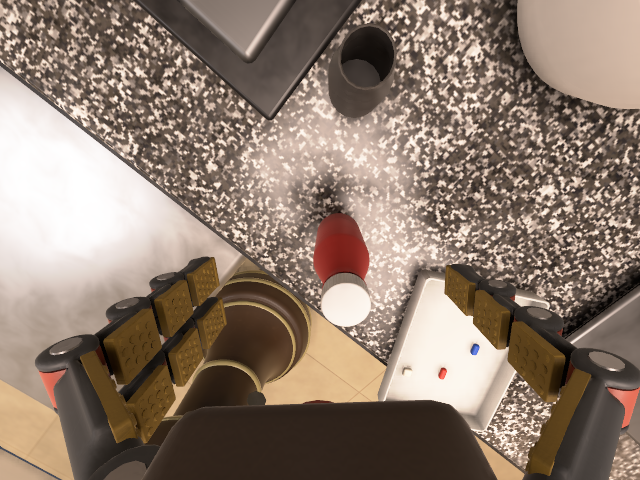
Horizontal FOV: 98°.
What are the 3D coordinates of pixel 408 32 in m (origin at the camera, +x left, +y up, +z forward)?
(-0.093, 0.217, 0.293)

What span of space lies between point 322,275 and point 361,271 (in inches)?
1.25

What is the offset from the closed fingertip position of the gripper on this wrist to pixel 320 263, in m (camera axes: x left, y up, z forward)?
(0.006, 0.006, 0.073)

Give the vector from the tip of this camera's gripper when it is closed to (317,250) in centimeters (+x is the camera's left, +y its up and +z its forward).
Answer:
(0.9, 1.7, 9.1)

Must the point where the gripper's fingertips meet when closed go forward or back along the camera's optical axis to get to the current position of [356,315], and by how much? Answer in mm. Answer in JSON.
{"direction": "forward", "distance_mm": 22}

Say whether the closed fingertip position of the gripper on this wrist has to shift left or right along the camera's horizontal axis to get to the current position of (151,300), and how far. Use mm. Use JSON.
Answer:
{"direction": "left", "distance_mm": 76}

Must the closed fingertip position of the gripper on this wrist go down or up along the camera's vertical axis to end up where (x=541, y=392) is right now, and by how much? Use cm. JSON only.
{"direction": "down", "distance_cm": 2.3}

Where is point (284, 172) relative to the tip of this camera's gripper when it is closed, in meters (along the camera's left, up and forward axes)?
(0.050, 0.108, 0.173)

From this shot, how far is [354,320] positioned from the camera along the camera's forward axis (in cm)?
19.0

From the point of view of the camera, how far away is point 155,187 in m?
0.39

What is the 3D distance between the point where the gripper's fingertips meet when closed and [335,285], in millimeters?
17

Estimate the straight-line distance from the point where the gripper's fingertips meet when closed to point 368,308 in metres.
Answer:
0.04

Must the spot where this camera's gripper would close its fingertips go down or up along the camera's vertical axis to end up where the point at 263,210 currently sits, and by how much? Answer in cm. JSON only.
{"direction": "up", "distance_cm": 6.4}

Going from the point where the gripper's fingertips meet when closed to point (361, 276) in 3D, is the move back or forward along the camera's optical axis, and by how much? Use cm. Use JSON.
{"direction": "forward", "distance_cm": 5.2}

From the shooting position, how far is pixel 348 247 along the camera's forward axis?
23.9 centimetres

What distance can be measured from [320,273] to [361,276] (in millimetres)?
36

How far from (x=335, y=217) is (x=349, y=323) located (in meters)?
0.16

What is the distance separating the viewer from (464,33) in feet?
0.96

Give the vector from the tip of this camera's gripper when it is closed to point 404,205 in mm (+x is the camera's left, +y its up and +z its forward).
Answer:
(-98, 69, 179)

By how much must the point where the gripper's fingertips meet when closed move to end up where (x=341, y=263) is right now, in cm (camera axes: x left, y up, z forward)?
(-1.0, 0.8, 5.2)
